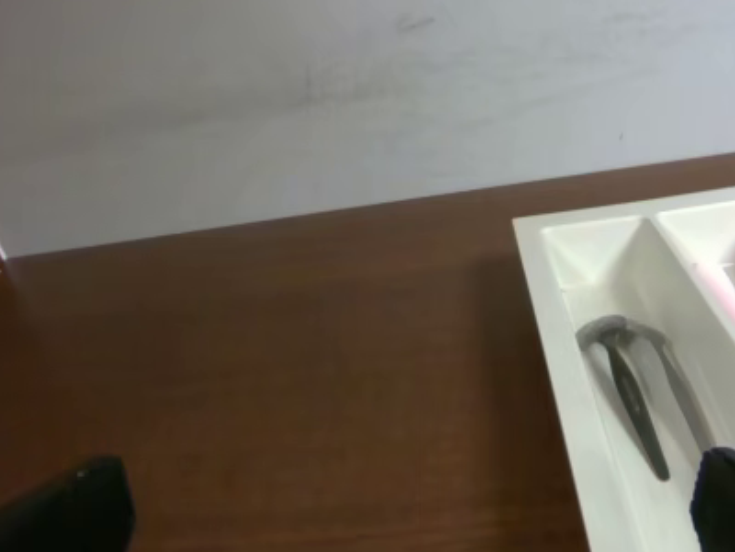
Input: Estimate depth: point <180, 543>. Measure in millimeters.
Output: 309 mm
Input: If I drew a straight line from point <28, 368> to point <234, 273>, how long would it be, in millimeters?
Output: 178 mm
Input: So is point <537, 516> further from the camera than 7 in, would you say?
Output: yes
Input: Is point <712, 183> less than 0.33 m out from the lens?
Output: no
